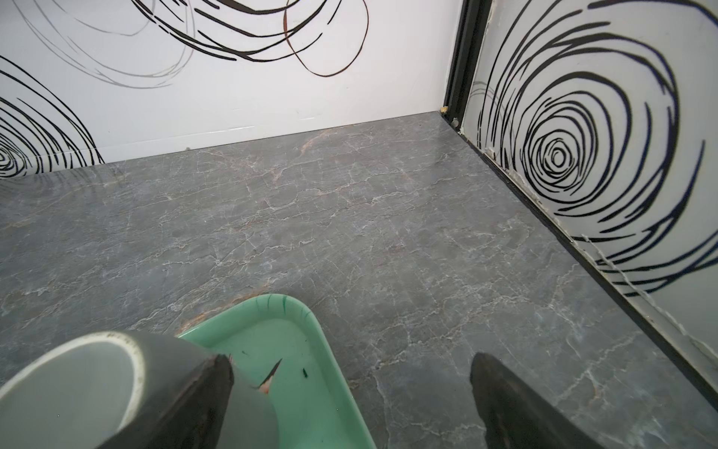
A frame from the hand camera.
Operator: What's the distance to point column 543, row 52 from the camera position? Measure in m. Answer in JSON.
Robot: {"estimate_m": 0.289}
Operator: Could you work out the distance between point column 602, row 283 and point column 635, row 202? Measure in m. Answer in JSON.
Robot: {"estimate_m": 0.081}
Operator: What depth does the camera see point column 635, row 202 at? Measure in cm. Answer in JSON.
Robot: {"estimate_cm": 22.1}
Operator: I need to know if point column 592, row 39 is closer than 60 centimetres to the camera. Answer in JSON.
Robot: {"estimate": true}
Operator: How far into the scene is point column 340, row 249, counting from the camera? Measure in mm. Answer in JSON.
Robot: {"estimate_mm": 241}
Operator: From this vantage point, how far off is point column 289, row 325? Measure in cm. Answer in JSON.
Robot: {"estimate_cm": 19.0}
